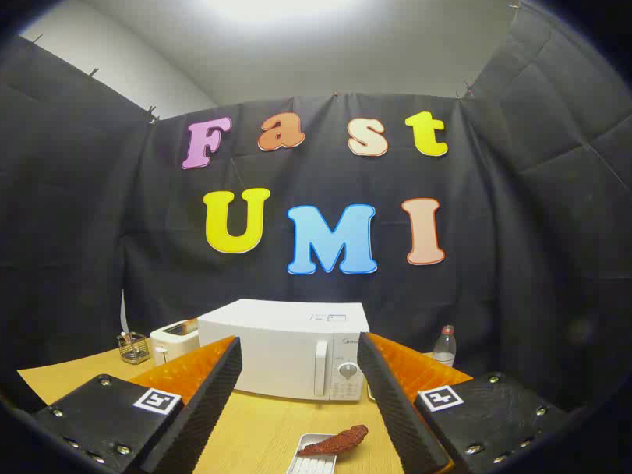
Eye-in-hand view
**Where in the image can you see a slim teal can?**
not visible

**depth of the small white toaster
(Unit: cm) Roughly is fine. Digits only.**
54

**Point to the vertical bar handle, then give the depth in cm.**
[321, 367], 48 centimetres

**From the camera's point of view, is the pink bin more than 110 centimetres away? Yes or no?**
no pink bin in this image

